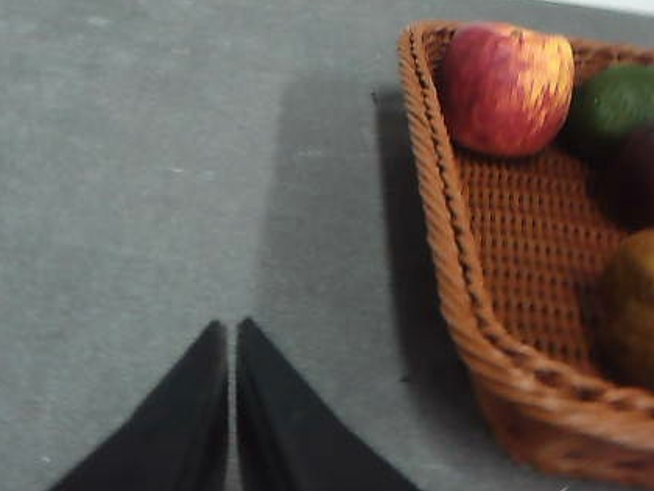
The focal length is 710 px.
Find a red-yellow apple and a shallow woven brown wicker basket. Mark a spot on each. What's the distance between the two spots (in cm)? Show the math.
Red-yellow apple: at (506, 72), depth ≈ 36.1 cm
Shallow woven brown wicker basket: at (520, 239), depth ≈ 33.7 cm
Gap across the image ≈ 8.3 cm
Depth gap = 36.1 − 33.7 = 2.4 cm
Total distance = √(gap across the image² + depth gap²) = √(8.3² + 2.4²) = 8.6 cm
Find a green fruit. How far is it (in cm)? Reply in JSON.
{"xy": [631, 95], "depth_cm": 37.8}
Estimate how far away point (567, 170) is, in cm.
39.5
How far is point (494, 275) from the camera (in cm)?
31.6
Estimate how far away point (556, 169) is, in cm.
39.6
